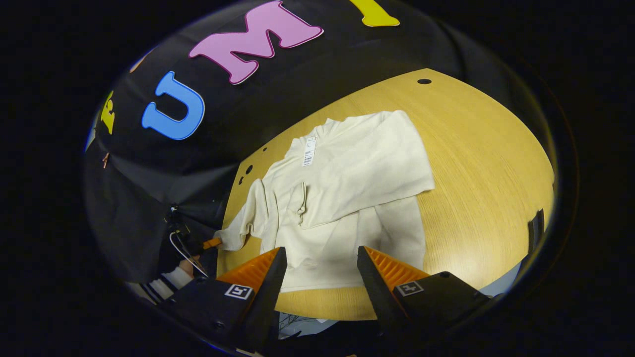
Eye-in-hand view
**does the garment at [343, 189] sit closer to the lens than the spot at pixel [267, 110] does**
Yes

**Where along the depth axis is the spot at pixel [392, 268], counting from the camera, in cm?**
9.6

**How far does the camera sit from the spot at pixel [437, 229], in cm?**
18.0

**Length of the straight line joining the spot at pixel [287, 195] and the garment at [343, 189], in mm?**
182

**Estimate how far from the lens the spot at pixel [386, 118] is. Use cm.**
34.0

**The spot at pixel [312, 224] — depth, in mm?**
320

